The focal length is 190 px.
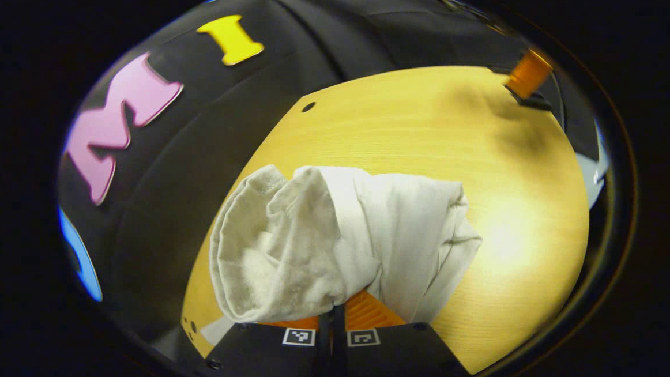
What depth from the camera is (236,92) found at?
431 mm

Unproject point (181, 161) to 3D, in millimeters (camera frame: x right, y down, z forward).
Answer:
(-395, -87, 349)

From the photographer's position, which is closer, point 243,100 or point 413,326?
point 413,326

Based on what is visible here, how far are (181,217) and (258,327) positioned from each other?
1.637ft

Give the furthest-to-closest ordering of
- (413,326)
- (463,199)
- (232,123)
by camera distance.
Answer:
(232,123), (463,199), (413,326)

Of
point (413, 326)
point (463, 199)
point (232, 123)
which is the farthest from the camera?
point (232, 123)

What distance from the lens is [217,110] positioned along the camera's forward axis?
0.400m

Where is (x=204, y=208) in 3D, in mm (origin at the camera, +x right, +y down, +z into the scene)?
(-381, 61, 438)

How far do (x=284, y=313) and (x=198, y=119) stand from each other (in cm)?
52.7

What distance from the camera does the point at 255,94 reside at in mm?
489

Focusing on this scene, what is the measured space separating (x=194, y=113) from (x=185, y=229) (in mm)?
361

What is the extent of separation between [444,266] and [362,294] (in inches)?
2.79

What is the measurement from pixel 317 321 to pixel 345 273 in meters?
0.043

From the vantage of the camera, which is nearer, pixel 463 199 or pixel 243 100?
pixel 463 199

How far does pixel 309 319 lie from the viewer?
0.251ft

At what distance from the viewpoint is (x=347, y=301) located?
0.094 m

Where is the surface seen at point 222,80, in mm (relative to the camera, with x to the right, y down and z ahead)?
(-323, -363, 375)

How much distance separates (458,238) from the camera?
0.383 feet

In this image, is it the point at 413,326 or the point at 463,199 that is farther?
the point at 463,199

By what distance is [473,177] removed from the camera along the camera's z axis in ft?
0.637

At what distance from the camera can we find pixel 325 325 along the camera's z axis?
69 millimetres

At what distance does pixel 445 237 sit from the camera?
0.397 ft

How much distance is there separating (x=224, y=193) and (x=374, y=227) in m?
0.511
